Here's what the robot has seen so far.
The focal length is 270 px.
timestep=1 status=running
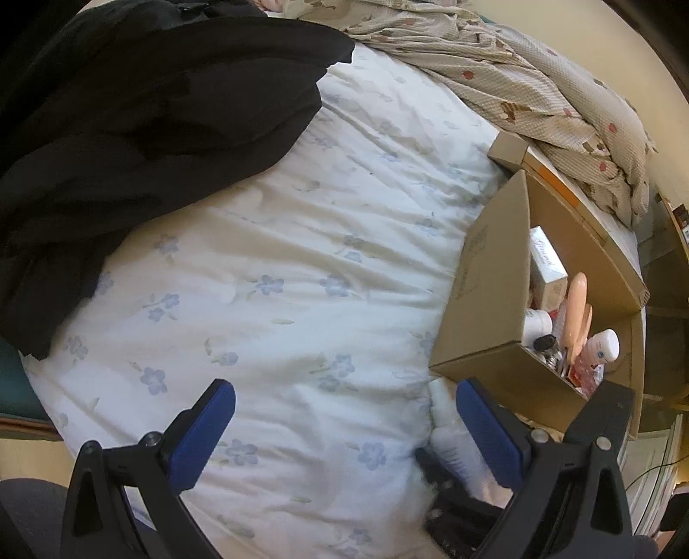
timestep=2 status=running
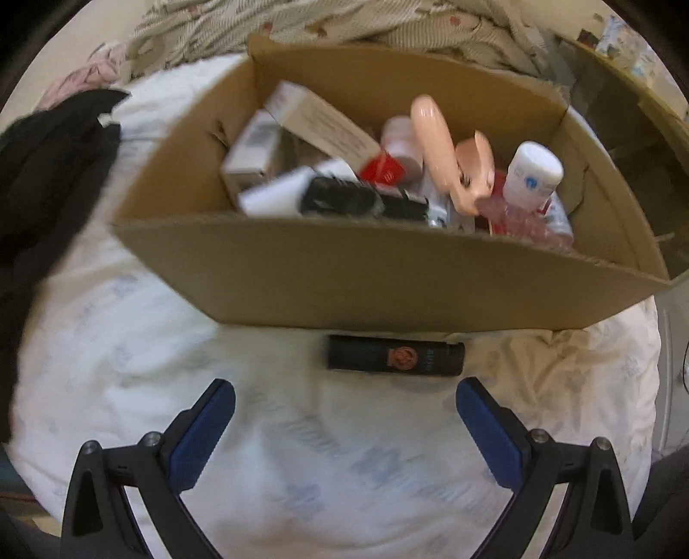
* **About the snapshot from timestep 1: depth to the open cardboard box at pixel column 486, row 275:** 7 inches.
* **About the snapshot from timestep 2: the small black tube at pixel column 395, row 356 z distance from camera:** 5 inches.
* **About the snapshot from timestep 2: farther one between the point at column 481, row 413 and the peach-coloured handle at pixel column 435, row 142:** The peach-coloured handle at pixel column 435, row 142.
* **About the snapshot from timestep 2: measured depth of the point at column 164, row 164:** 3 inches.
